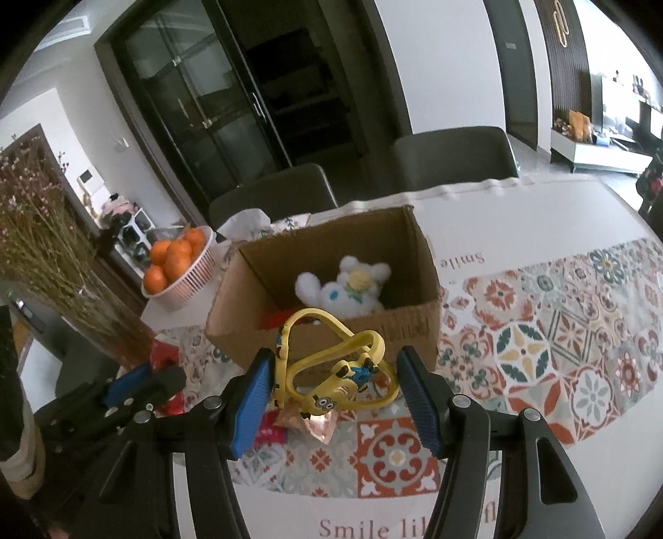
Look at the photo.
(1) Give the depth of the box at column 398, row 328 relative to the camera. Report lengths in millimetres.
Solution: 205
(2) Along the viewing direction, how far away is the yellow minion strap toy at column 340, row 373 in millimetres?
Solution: 103
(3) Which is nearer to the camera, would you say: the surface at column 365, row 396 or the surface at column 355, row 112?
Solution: surface at column 365, row 396
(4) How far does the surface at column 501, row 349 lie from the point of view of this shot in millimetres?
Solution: 277
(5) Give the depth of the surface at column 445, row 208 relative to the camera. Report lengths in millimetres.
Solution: 493
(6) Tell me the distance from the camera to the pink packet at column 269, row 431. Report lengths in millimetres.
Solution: 275
